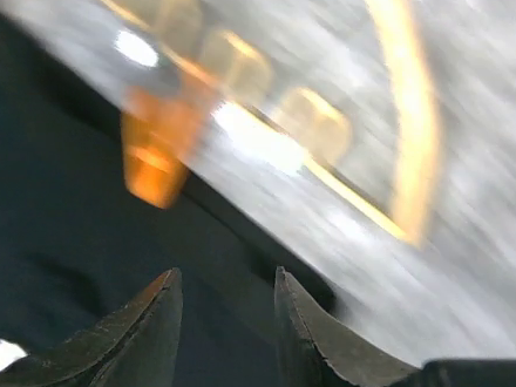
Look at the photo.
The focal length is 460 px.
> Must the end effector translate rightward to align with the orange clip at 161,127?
No.
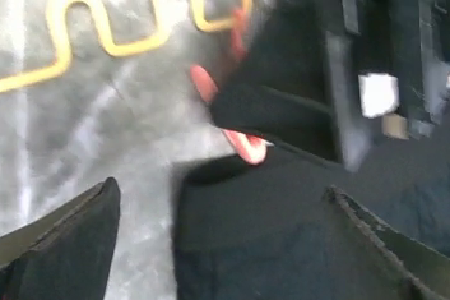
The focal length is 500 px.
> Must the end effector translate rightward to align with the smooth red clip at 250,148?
Yes.
